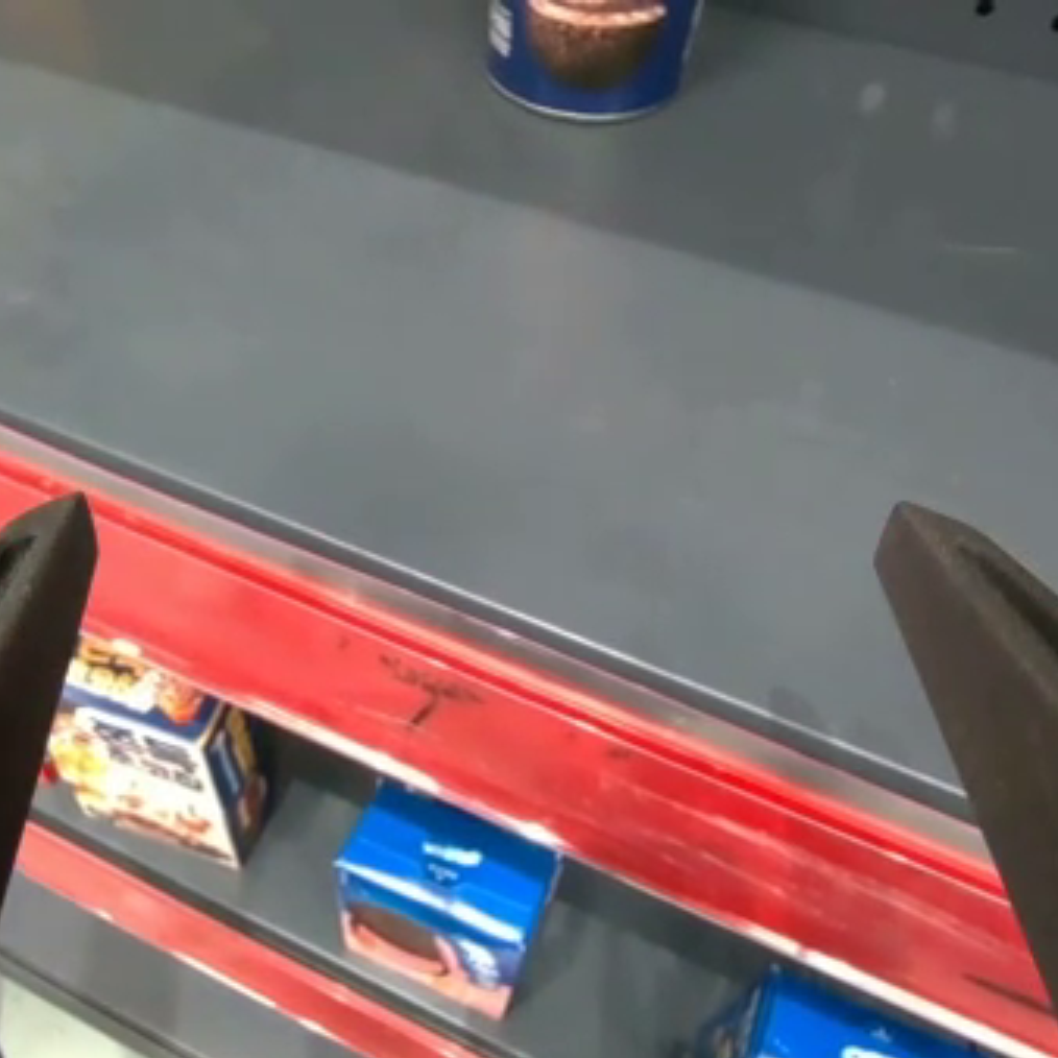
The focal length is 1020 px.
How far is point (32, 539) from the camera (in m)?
0.110
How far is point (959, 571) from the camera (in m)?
0.108
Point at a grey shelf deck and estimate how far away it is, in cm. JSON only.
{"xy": [568, 364], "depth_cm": 29.4}
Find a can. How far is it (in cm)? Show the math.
Location: (590, 57)
Endpoints: (489, 61), (687, 61)
Size in the image = 687 − 489 = 198 px
Real size ≈ 7.2 cm
Distance from the camera = focal length × real size ÷ size in the image = 1020 × 7.2 ÷ 198 = 37.1 cm
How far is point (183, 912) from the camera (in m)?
0.573
